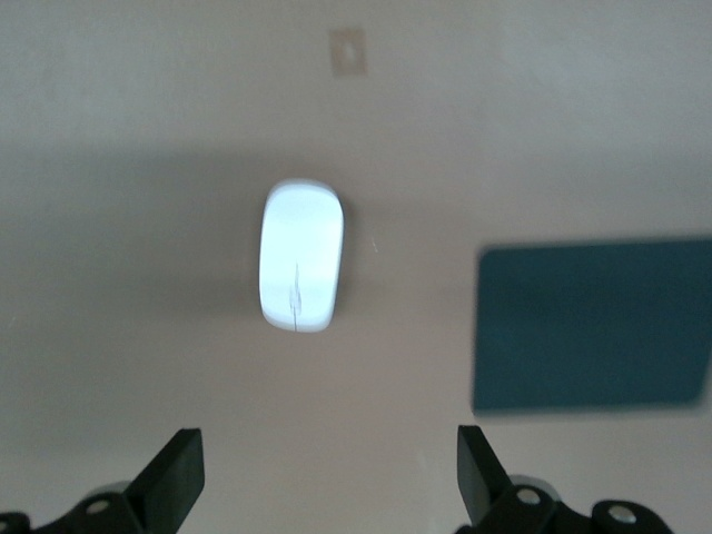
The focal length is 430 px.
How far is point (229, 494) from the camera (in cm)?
41.6
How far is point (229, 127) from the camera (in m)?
0.297
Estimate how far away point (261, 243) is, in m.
0.322
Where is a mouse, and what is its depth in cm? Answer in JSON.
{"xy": [300, 274], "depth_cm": 32.7}
